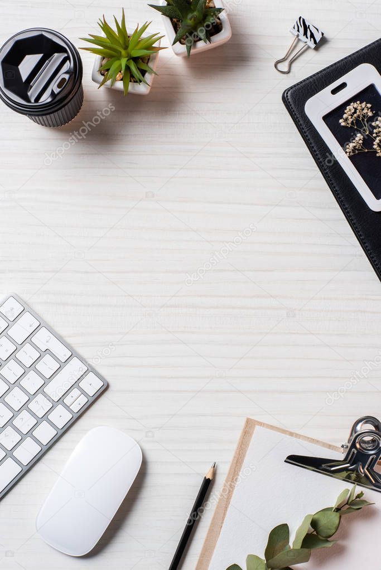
1. Work out how far the white square planter at (132, 84) is from the zebra striped binder clip at (304, 37).
A. 3.7 inches
B. 6.0 inches
C. 9.8 inches
D. 2.3 inches
B. 6.0 inches
2. How much distance separates the camera from the potted succulent plant at (125, 56)?
A. 13.6 inches
B. 4.5 inches
C. 7.8 inches
D. 23.6 inches
D. 23.6 inches
3. Along the viewing direction, how far away is the zebra striped binder clip at (304, 37)?
A. 25.0 inches
B. 38.5 inches
C. 59.3 inches
D. 16.2 inches
A. 25.0 inches
4. From the camera, how far is the white square planter at (132, 84)?
A. 42.9 inches
B. 24.1 inches
B. 24.1 inches
5. At what distance from the camera does the white computer mouse appear?
A. 23.6 inches
B. 48.2 inches
A. 23.6 inches
6. Estimate how far from the lens the keyboard key at (66, 379) is.
A. 24.3 inches
B. 16.9 inches
A. 24.3 inches
7. Estimate the distance from the camera to the green eucalyptus leaf at (277, 541).
A. 33.3 inches
B. 23.3 inches
C. 47.5 inches
D. 67.9 inches
B. 23.3 inches
8. Find the real distance, not the image one, between the green eucalyptus leaf at (277, 541) and the white computer mouse at (90, 491).
A. 6.1 inches
B. 12.4 inches
A. 6.1 inches
